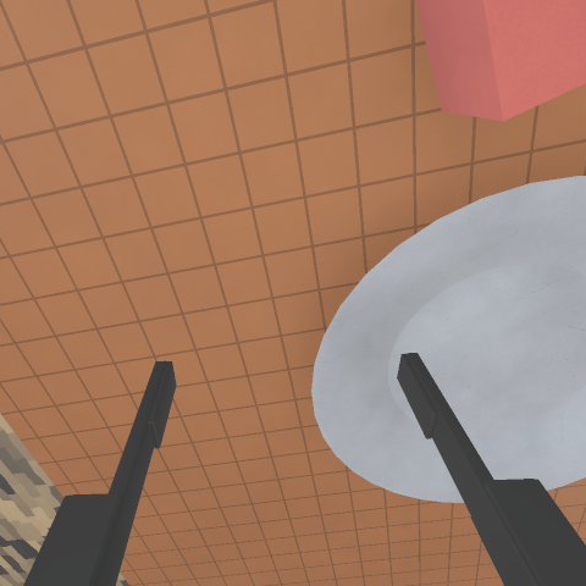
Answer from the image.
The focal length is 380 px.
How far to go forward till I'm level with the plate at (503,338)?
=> 4.0 cm
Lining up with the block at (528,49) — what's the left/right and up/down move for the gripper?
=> right 6.6 cm, up 11.9 cm
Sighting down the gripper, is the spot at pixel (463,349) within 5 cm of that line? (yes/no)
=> no
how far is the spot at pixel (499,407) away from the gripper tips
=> 15.8 cm
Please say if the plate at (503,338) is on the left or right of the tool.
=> right
